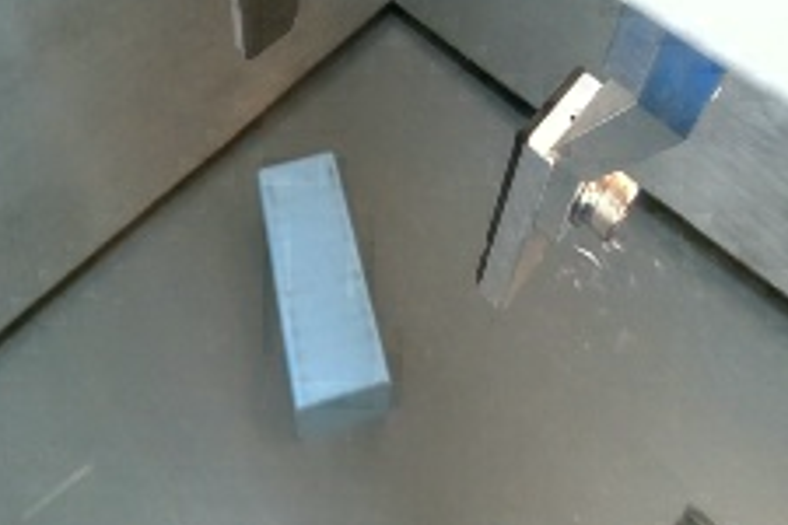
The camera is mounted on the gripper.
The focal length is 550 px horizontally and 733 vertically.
[request] Does the pale blue legged block seen at (337, 369) fit in 7 cm of space side to side? True or false?
[reply] True.
